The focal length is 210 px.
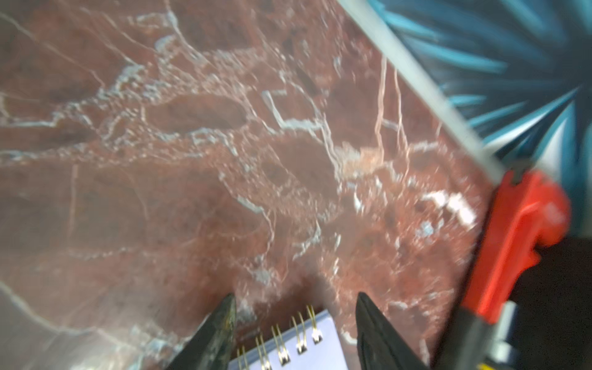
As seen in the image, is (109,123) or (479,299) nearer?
(109,123)

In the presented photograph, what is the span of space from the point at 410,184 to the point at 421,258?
4.8 cm

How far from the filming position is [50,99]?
0.252 ft

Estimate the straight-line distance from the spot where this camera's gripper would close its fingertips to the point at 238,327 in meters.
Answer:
0.031

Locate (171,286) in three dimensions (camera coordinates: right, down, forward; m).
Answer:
(-0.054, 0.042, 0.090)

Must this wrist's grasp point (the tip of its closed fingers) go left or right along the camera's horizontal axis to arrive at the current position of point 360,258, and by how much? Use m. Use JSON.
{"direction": "right", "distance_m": 0.039}

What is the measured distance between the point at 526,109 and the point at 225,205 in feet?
0.697

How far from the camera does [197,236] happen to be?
9.3cm

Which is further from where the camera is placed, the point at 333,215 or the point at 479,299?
the point at 479,299

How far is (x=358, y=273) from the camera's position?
122mm

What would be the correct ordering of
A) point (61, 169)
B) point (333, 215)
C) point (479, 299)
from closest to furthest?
point (61, 169) < point (333, 215) < point (479, 299)

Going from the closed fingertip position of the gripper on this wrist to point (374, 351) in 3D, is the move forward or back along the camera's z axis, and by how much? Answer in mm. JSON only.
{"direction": "back", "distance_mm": 22}

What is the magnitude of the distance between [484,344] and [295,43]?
0.692ft

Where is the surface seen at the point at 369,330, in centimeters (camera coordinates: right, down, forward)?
(2.7, 5.1, 7.7)

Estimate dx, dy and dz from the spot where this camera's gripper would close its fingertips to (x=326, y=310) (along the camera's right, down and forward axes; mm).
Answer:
(17, 15, 20)

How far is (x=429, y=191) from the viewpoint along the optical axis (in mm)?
141

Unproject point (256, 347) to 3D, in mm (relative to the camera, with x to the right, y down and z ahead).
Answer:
(-18, 71, 97)

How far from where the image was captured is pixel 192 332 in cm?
9.3

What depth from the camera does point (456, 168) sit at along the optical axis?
0.491 feet

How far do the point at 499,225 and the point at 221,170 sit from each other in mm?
194

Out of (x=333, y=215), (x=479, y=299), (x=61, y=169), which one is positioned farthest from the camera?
(x=479, y=299)

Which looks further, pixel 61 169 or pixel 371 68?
pixel 371 68

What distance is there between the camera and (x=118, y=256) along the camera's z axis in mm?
84

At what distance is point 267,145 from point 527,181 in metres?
0.189

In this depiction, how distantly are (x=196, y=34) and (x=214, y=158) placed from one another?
5.2 centimetres

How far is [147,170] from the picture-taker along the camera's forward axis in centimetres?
8.7

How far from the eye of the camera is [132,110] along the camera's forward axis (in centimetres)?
8.5
